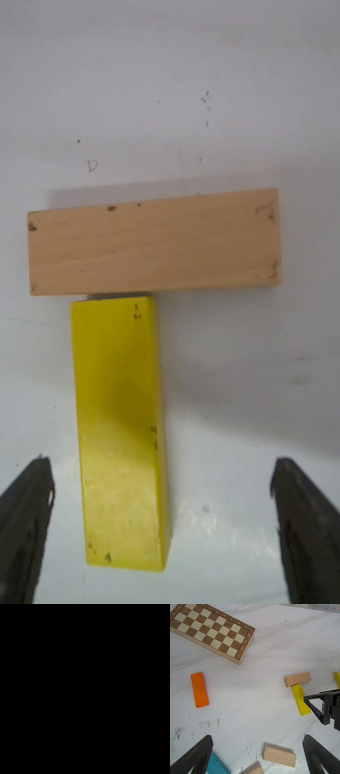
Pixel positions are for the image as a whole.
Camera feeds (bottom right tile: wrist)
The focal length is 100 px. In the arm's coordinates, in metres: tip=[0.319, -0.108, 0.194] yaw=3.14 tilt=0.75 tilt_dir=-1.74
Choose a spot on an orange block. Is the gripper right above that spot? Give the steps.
Orange block: at (199, 690)
Spot straight below the gripper: (248, 724)
Gap right in the image ≈ -0.136 m
Gap up in the image ≈ 0.084 m
Image right, in the arm's axes = (cos(yaw), sin(yaw)) = (cos(3.14), sin(3.14)) = (-1.000, 0.002)
Image up, in the arm's axes = (-sin(yaw), cos(yaw)) = (-0.002, -1.000)
Move = gap right · image right + gap up · image up = -0.136 · (-1.000, 0.002) + 0.084 · (-0.002, -1.000) = (0.136, -0.084) m
Target = tip + move = (0.319, -0.108) + (0.136, -0.084) = (0.455, -0.192) m
Length of the move = √(0.136² + (-0.084)²) = 0.160 m
Lined up (within 0.02 m)? 0.160 ≥ 0.02, so no
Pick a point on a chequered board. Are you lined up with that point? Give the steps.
Chequered board: at (210, 631)
Spot straight below the gripper: (248, 724)
Gap right in the image ≈ -0.120 m
Gap up in the image ≈ 0.247 m
Image right, in the arm's axes = (cos(yaw), sin(yaw)) = (cos(3.14), sin(3.14)) = (-1.000, 0.002)
Image up, in the arm's axes = (-sin(yaw), cos(yaw)) = (-0.002, -1.000)
Move = gap right · image right + gap up · image up = -0.120 · (-1.000, 0.002) + 0.247 · (-0.002, -1.000) = (0.120, -0.247) m
Target = tip + move = (0.319, -0.108) + (0.120, -0.247) = (0.439, -0.355) m
Length of the move = √(0.120² + (-0.247)²) = 0.275 m
Lined up (within 0.02 m)? 0.275 ≥ 0.02, so no
